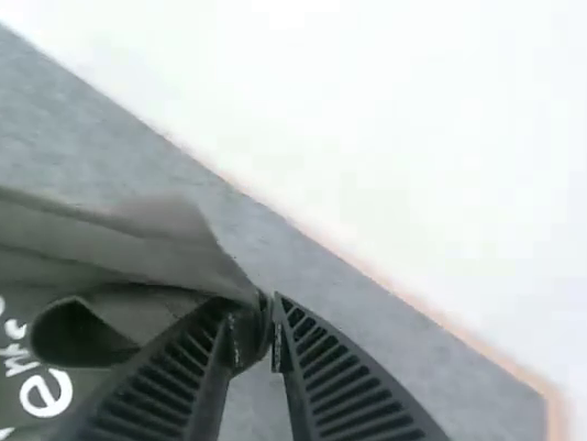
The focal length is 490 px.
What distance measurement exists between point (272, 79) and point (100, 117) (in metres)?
0.15

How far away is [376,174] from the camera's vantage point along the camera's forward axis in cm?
44.4

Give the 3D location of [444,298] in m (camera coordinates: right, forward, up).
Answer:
(0.160, 0.524, -0.083)

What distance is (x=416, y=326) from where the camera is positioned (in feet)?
1.64

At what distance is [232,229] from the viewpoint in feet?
1.47

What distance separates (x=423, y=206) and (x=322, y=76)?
0.15 meters

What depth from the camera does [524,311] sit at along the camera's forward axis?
1.693 feet

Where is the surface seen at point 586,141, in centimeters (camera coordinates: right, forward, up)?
(21.2, 35.9, 5.7)

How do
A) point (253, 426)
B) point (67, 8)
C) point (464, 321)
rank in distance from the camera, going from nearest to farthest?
point (253, 426) → point (67, 8) → point (464, 321)

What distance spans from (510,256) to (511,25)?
0.23 metres

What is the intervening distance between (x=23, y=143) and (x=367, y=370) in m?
0.38

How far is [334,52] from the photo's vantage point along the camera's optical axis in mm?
373

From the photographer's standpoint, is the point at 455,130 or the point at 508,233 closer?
the point at 455,130

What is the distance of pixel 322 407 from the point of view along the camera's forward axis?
0.09 metres

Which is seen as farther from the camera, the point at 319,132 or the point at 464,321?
the point at 464,321

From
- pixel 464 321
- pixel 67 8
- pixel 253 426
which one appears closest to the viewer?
pixel 253 426

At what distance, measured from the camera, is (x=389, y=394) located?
95 mm

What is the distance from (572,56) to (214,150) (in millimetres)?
304

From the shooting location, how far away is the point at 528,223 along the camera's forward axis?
1.419 ft

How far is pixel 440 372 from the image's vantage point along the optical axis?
1.593 ft

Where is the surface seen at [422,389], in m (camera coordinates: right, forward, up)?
(0.122, 0.466, -0.159)

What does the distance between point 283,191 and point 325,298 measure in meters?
0.11

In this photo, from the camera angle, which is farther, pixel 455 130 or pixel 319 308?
pixel 319 308
